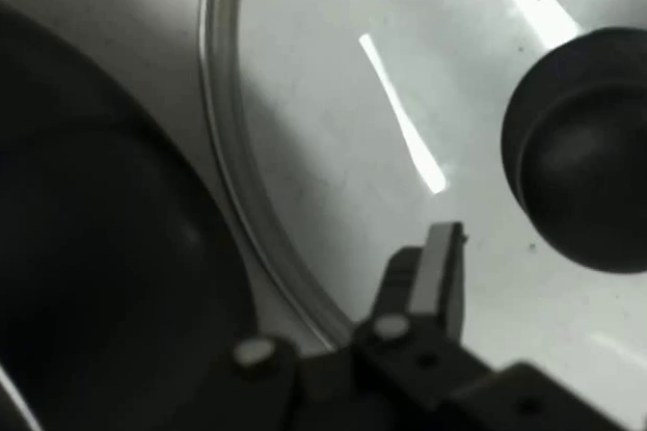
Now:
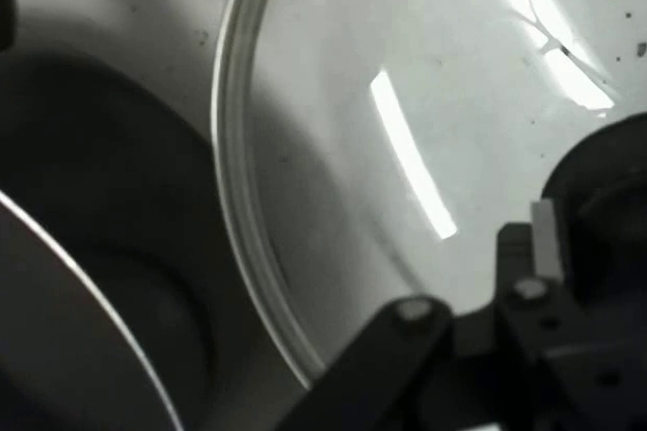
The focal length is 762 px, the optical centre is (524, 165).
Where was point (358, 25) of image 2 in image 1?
out of view
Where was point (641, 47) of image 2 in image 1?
out of view
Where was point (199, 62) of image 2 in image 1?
out of view
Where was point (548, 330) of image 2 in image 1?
on the gripper
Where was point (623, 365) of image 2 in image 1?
on the gripper
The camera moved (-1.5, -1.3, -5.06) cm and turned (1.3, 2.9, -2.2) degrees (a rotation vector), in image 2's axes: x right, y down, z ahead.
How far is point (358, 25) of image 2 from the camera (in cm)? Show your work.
Same point in image 1: out of view, so can't triangulate
Estimated depth ~ 26.7 cm
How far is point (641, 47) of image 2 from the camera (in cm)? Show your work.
Same point in image 1: out of view, so can't triangulate
Estimated depth ~ 25.6 cm
